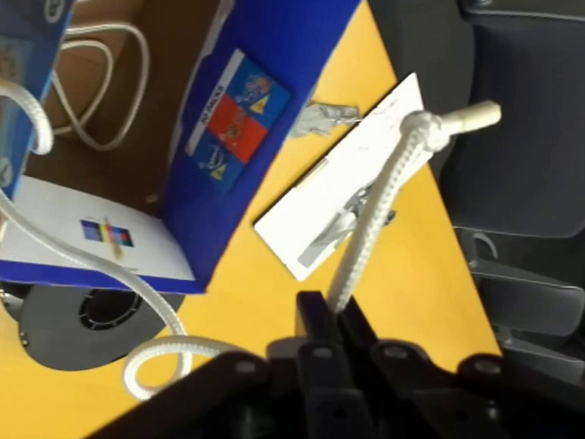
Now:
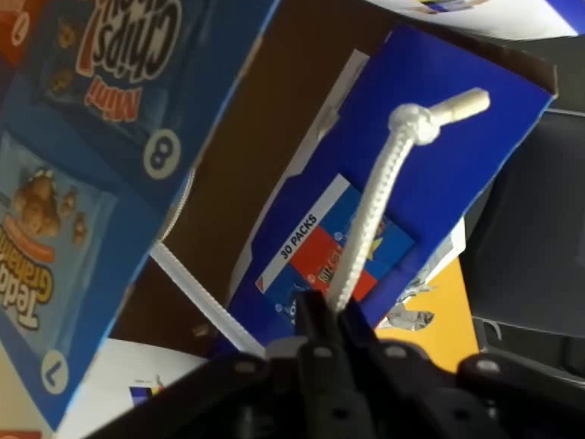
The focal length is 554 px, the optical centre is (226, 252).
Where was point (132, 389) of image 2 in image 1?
[83, 222]
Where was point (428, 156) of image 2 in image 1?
[295, 24]
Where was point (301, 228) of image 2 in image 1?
[213, 97]
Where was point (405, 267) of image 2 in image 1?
[286, 115]
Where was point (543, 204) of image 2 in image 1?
[512, 111]
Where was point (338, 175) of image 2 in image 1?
[236, 50]
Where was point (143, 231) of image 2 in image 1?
[46, 60]
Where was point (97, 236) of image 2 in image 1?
[23, 72]
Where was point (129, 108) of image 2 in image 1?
out of view
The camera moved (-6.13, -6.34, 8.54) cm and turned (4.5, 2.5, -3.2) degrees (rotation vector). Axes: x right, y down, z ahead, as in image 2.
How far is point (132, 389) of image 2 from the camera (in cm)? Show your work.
In image 1: (83, 222)
Lens distortion: small
With the camera's turn undone = (83, 222) rotated by (-4.5, -2.5, 3.2) degrees = (58, 257)
Parallax in y = 257 - 389 = -132 px
Pixels from centre = 257 - 252 = 5 px
Depth = (focal length · move down - pixels from centre · move ahead) / parallax = (554 · (-6.34) - 5 · 8.54) / (-132) = (-3512.36 - 42.7) / (-132) = -3555.06 / (-132) = 26.9 cm
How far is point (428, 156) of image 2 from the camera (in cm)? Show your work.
In image 1: (295, 24)
Lens distortion: small
With the camera's turn undone = (295, 24) rotated by (-4.5, -2.5, 3.2) degrees = (280, 78)
Parallax in x = 280 - 428 = -148 px
Pixels from centre = 280 - 226 = 54 px
Depth = (focal length · move right - pixels from centre · move ahead) / parallax = (554 · (-6.13) - 54 · 8.54) / (-148) = (-3396.02 - 461.16) / (-148) = -3857.18 / (-148) = 26.1 cm
